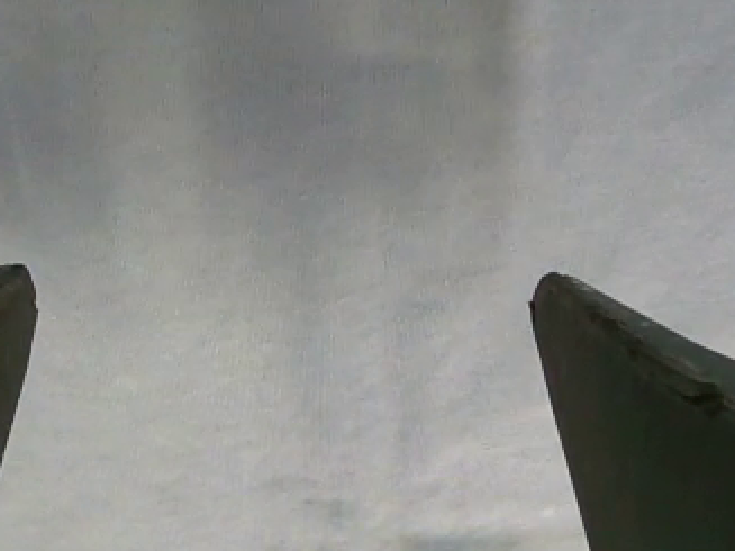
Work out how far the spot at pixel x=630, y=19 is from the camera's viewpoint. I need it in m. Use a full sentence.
The distance between the lens and the spot at pixel x=630, y=19 is 0.162 m.

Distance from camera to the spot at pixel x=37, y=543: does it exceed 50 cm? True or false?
false

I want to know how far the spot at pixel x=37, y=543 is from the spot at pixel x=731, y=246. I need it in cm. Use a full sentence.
The distance separating the spot at pixel x=37, y=543 and the spot at pixel x=731, y=246 is roughly 17.7 cm.

